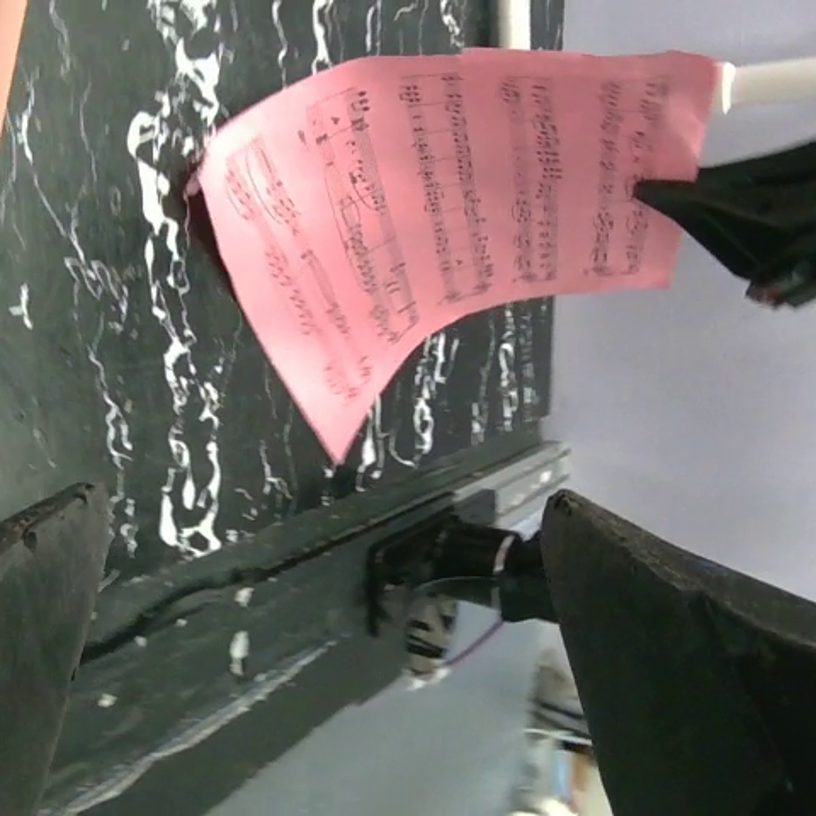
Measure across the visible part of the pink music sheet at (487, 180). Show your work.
Actual size ≈ 25.2 cm
Endpoints: (245, 312), (710, 59)
Size in pixels = √((710 − 245)² + (312 − 59)²) = 529 px
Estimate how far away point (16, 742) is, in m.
0.108
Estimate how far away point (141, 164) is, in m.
0.331
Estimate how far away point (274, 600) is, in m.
0.444
